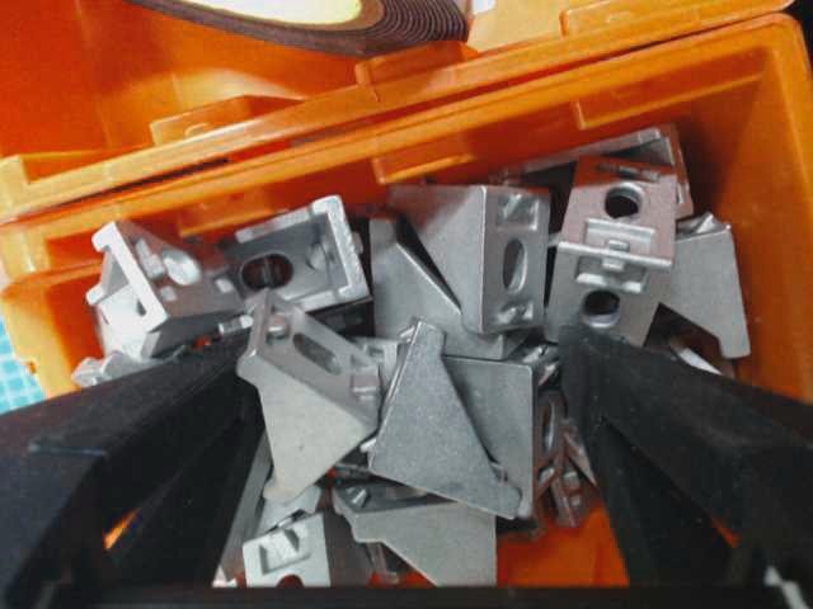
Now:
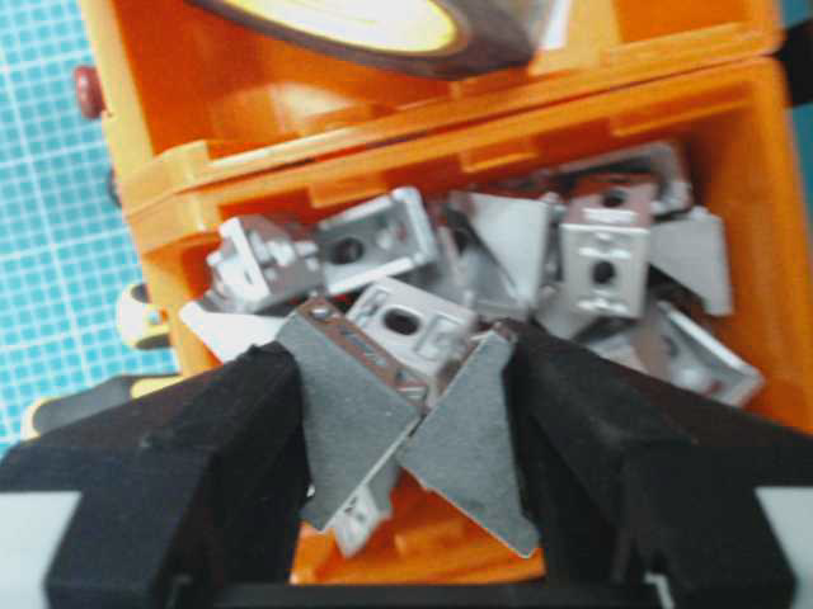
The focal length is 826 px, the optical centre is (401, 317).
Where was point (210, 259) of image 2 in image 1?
[90, 296]
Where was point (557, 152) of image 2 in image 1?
[513, 150]
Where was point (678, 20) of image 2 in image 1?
out of view
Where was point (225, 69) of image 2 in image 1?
[116, 56]
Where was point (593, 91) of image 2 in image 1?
[550, 69]
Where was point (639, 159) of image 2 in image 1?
[627, 154]
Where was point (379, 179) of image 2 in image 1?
[269, 196]
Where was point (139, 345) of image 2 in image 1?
hidden
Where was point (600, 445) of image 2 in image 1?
on the gripper
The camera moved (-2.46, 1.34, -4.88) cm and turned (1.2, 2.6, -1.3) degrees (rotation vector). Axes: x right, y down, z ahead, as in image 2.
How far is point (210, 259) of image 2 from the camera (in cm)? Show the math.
Same point in image 1: (90, 296)
Lens distortion: small
Without the rotation = (90, 296) rotated by (-1.2, -2.6, 1.3) degrees = (47, 305)
Shift in x = 47 - 210 = -163 px
Pixels from centre = 47 - 401 = -354 px
Depth = (focal length · move right - pixels from centre · move ahead) / shift = (826 · (-2.46) - (-354) · (-4.88)) / (-163) = (-2031.96 - 1727.52) / (-163) = -3759.48 / (-163) = 23.1 cm
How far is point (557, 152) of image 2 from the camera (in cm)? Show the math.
Same point in image 1: (513, 150)
Lens distortion: small
Without the rotation = (513, 150) rotated by (-1.2, -2.6, 1.3) degrees = (478, 171)
Shift in x = 478 - 557 = -79 px
Pixels from centre = 478 - 401 = 77 px
Depth = (focal length · move right - pixels from centre · move ahead) / shift = (826 · (-2.46) - 77 · (-4.88)) / (-79) = (-2031.96 - (-375.76)) / (-79) = -1656.2 / (-79) = 21.0 cm
